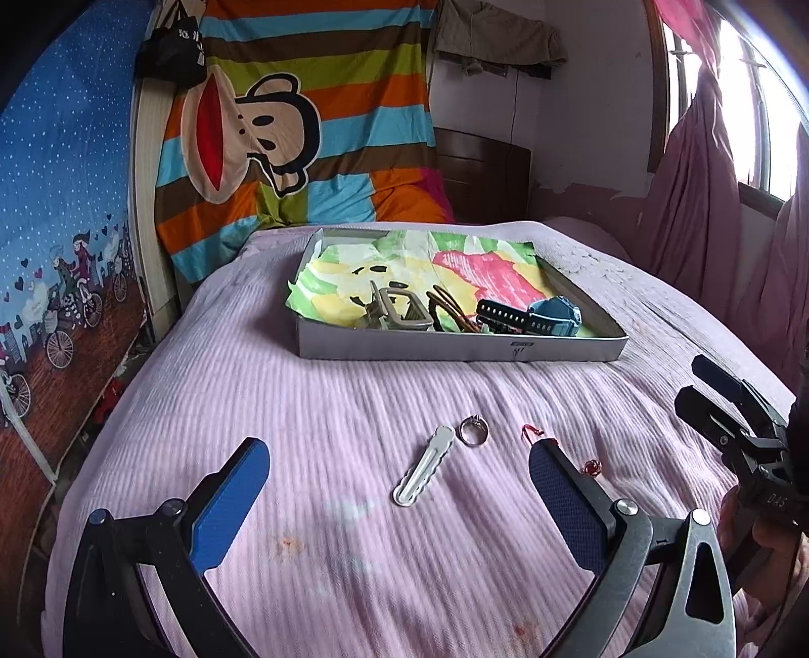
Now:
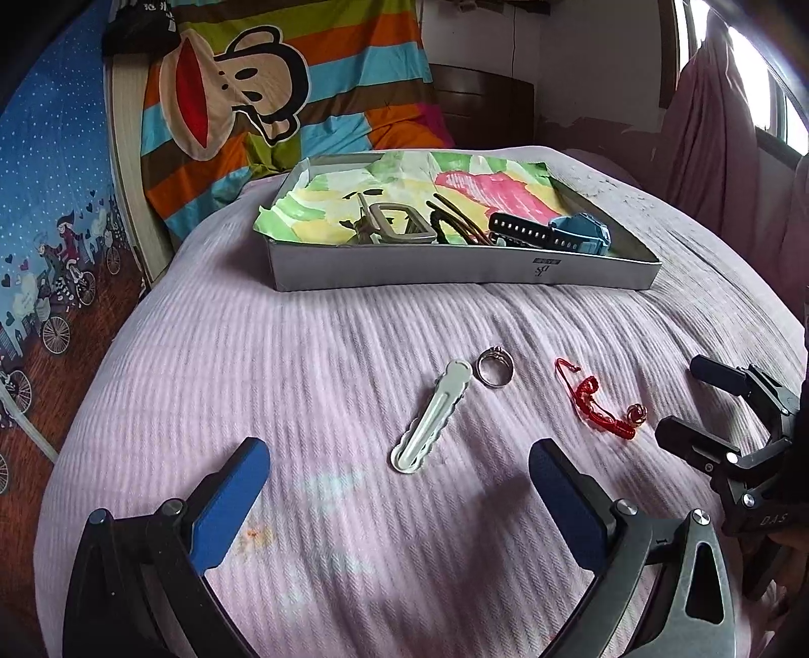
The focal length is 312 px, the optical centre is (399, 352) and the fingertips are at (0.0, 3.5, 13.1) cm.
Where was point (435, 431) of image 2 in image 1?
[426, 477]
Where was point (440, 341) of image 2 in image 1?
[432, 410]
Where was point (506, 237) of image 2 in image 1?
[490, 320]
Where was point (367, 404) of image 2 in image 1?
[376, 454]
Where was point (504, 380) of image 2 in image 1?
[480, 441]
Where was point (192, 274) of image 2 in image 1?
[226, 332]
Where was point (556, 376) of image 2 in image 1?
[522, 439]
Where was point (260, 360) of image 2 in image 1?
[293, 415]
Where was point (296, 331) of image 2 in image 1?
[320, 395]
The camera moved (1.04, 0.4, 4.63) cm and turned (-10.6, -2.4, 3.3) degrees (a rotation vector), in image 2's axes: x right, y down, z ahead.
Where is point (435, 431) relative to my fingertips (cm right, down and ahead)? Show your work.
Same point in image 1: (426, 477)
Lens distortion: too large to triangulate
Estimated depth ≈ 12.5 cm
Right of the camera = (x - centre x) · depth / focal length = (435 - 399) · 12.5 / 312 = 1.4 cm
Down from the camera = (y - centre y) · depth / focal length = (431 - 352) · 12.5 / 312 = 3.2 cm
Offset = (right, down, depth) - fingertips = (1.4, 3.2, 12.5) - (0.0, 3.5, 13.1) = (1.4, -0.3, -0.6) cm
Is that point where the fingertips would close? yes
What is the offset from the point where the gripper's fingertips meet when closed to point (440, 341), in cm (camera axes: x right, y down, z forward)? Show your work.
Same point in image 1: (432, 410)
Lens distortion: small
Corrected for the turn = (432, 410) rotated by (10.6, 2.4, -3.3) degrees = (446, 349)
Parallax in y = 349 - 341 = 8 px, too small to triangulate
Estimated depth ≈ 16.1 cm
Right of the camera = (x - centre x) · depth / focal length = (440 - 399) · 16.1 / 312 = 2.1 cm
Down from the camera = (y - centre y) · depth / focal length = (341 - 352) · 16.1 / 312 = -0.6 cm
Offset = (right, down, depth) - fingertips = (2.1, -0.6, 16.1) - (0.0, 3.5, 13.1) = (2.1, -4.1, 3.0) cm
Is that point where the fingertips would close? no
